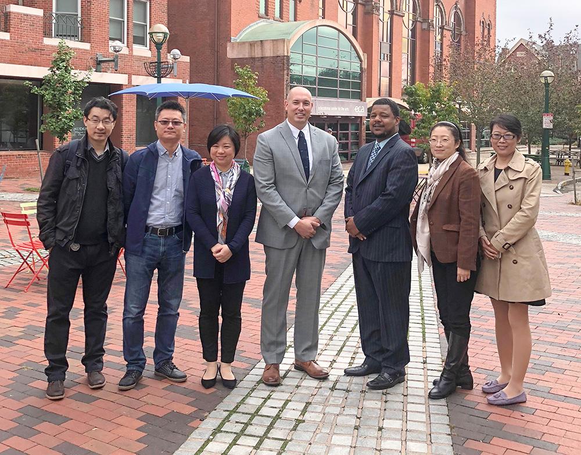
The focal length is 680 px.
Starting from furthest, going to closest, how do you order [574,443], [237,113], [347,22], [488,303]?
1. [347,22]
2. [237,113]
3. [488,303]
4. [574,443]

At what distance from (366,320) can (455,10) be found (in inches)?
2308

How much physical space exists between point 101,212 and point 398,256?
2156mm

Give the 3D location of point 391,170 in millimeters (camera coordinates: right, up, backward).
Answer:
(725, 408, -4922)

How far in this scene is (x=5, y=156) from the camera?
2314cm

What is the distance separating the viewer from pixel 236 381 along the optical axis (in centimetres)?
511

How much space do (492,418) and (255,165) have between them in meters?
2.43

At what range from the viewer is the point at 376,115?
198 inches

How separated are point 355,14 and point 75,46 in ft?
83.5

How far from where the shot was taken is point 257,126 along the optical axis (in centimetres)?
3006

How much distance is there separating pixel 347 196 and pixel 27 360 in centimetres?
290

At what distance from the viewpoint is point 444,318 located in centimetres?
500

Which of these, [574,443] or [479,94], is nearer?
[574,443]

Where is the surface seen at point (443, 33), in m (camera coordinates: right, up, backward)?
(12.56, 16.00, -56.31)

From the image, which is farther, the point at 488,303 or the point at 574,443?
the point at 488,303

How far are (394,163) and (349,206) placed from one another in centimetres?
51

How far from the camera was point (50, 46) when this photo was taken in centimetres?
2403

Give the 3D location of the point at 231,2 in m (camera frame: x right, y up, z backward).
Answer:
(-2.89, 11.05, -33.56)

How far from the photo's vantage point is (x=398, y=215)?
5.00 m

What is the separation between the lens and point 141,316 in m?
5.09

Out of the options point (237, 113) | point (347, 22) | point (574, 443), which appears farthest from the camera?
point (347, 22)

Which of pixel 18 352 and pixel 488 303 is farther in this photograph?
pixel 488 303

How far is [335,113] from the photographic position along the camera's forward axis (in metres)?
38.0
